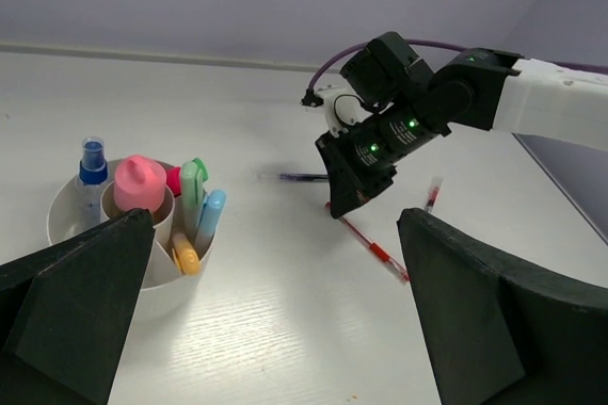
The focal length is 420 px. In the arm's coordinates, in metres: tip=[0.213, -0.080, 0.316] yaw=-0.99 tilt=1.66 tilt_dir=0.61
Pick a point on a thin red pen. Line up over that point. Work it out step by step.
Thin red pen: pixel (396, 268)
Where the gripper would land: below the image
Gap right in the image: about 0.243 m
Gap up in the image: about 0.198 m
Image right, in the arm's axes = (cos(yaw), sin(yaw)) = (cos(-0.99), sin(-0.99)) = (0.549, -0.836)
Image up, in the arm's axes = (-sin(yaw), cos(yaw)) = (0.836, 0.549)
Move = gap right * image right + gap up * image up = 0.243 * (0.549, -0.836) + 0.198 * (0.836, 0.549) = (0.299, -0.094) m
New position = tip + move = (0.213, -0.080) + (0.299, -0.094) = (0.512, -0.174) m
Length of the move = sqrt(0.299^2 + (-0.094)^2) = 0.313 m
Lined up to begin with (within 0.02 m)? 0.313 >= 0.02, so no
